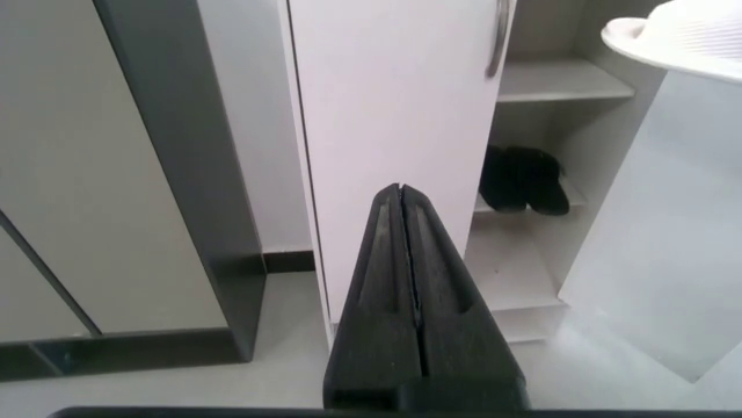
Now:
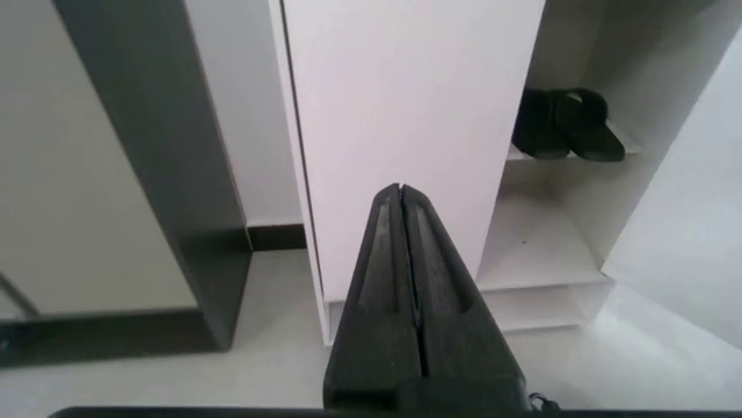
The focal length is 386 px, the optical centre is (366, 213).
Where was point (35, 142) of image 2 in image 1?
[119, 212]
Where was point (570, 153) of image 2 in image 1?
[528, 206]
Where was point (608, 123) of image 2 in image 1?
[560, 180]
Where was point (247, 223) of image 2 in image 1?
[263, 250]
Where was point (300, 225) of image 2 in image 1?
[309, 250]
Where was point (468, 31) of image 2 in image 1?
[439, 137]
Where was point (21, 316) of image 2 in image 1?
[87, 334]
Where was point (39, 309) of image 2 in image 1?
[100, 329]
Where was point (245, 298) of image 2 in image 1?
[262, 316]
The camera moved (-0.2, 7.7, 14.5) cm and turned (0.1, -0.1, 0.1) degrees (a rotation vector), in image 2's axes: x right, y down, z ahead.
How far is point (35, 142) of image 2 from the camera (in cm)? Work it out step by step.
Match in image 1: (119, 212)
Lens distortion: small
Corrected for the turn = (119, 212) rotated by (-0.1, 0.1, -0.1) degrees = (120, 213)
Parallax in x = 120 − 35 = 85 px
Pixels from centre = 120 − 366 = -246 px
Depth = (focal length × move right − pixels from centre × move ahead) / parallax = (386 × (-0.2) − (-246) × 14.5) / 85 = (-77.2 − (-3567)) / 85 = 3489.8 / 85 = 41.1 cm
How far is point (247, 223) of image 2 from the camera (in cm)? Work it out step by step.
Match in image 1: (263, 250)
Lens distortion: small
Corrected for the turn = (263, 250) rotated by (-0.1, 0.1, -0.1) degrees = (264, 251)
Parallax in y = 251 − 223 = 28 px
Pixels from centre = 251 − 213 = 38 px
Depth = (focal length × move down − pixels from centre × move ahead) / parallax = (386 × 7.7 − 38 × 14.5) / 28 = (2972.2 − 551) / 28 = 2421.2 / 28 = 86.5 cm
